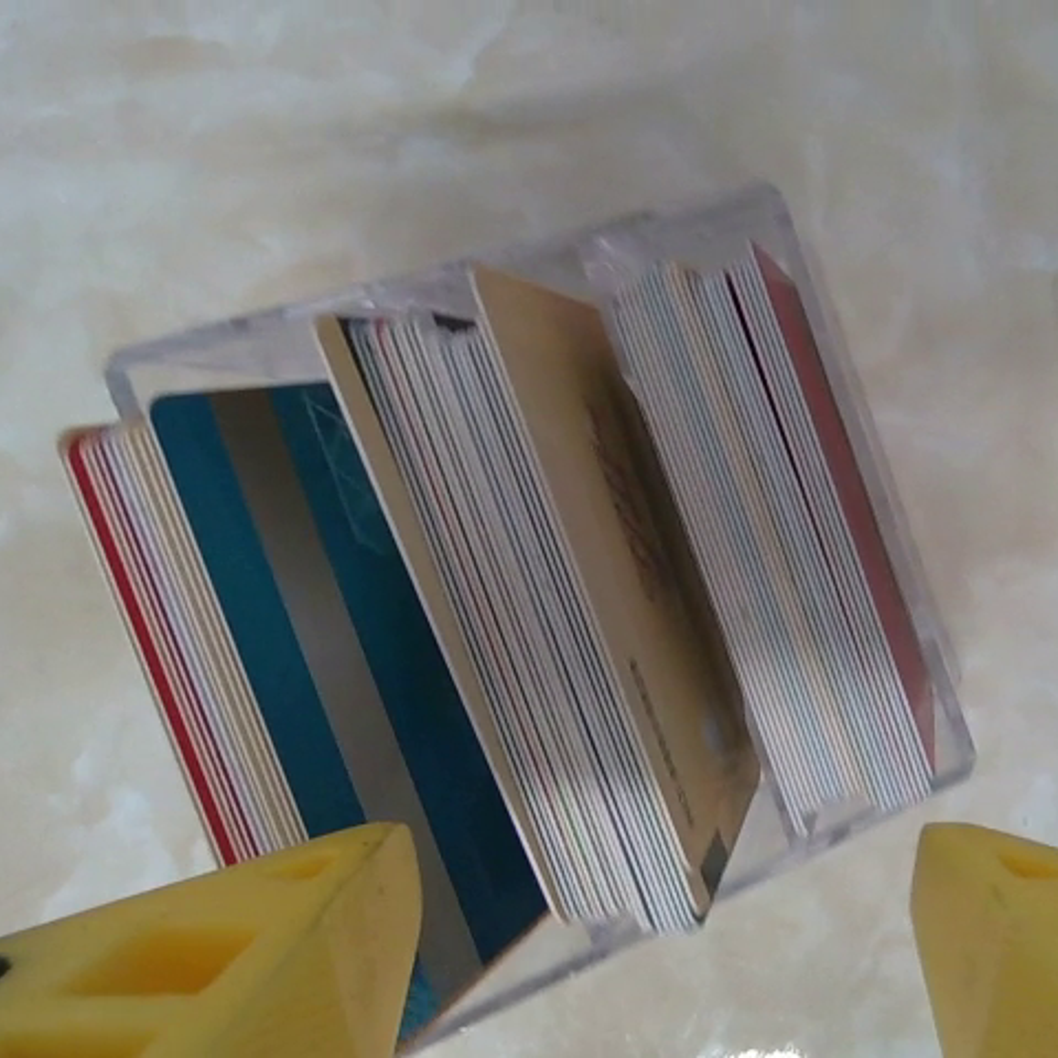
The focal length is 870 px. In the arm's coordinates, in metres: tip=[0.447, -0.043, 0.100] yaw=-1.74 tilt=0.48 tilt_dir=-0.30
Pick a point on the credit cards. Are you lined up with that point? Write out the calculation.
Credit cards: pixel (620, 598)
Going straight down, the gripper lands at: (656, 818)
Offset right in the picture ≈ -0.005 m
Offset up in the picture ≈ 0.028 m
Picture right, in the arm's axes = (cos(yaw), sin(yaw)) = (cos(-1.74), sin(-1.74)) = (-0.168, -0.986)
Picture up, in the arm's axes = (-sin(yaw), cos(yaw)) = (0.986, -0.168)
Move = offset right × picture right + offset up × picture up = -0.005 × (-0.168, -0.986) + 0.028 × (0.986, -0.168) = (0.028, 0.000) m
Target = tip + move = (0.447, -0.043) + (0.028, 0.000) = (0.475, -0.043) m
Length of the move = √(0.028² + 0.000²) = 0.028 m
Lined up (within 0.02 m)? 0.028 ≥ 0.02, so no
